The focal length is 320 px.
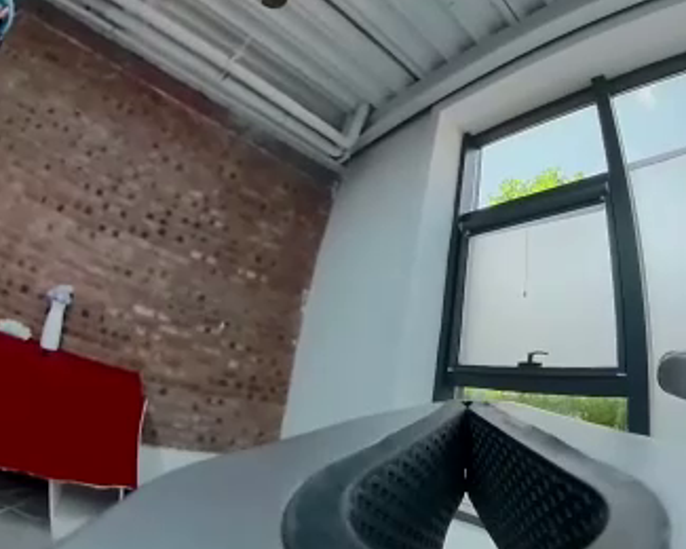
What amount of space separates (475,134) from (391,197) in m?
0.738

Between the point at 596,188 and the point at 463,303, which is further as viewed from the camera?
the point at 463,303

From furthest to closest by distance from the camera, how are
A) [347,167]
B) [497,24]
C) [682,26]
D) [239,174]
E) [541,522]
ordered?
[347,167] → [239,174] → [497,24] → [682,26] → [541,522]

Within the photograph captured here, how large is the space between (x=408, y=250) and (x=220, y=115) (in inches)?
66.91

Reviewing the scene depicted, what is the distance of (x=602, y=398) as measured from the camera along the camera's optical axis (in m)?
0.860

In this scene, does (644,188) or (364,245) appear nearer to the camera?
(644,188)

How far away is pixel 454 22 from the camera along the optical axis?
1.451 metres

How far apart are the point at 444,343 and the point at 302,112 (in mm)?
1709

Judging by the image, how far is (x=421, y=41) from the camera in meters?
1.652

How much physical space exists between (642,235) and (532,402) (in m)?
0.843

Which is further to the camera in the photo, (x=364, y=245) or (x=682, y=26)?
(x=364, y=245)

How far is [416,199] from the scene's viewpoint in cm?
168.3

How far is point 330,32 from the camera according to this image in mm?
1790

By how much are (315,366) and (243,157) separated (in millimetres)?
1501

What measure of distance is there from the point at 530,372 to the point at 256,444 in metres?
1.800

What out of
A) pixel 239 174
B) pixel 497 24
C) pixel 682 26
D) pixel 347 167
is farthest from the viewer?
pixel 347 167

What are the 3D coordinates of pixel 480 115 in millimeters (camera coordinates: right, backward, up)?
(797, -1705, 1007)

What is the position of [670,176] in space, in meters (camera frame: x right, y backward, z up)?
(1.297, -0.795, 0.395)

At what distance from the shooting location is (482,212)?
62.18 inches

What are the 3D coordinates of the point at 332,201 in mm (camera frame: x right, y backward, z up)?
(-101, -2659, 591)

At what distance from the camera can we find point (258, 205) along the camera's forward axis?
7.652 feet

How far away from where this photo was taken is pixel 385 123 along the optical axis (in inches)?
86.35

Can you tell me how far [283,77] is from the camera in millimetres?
2260
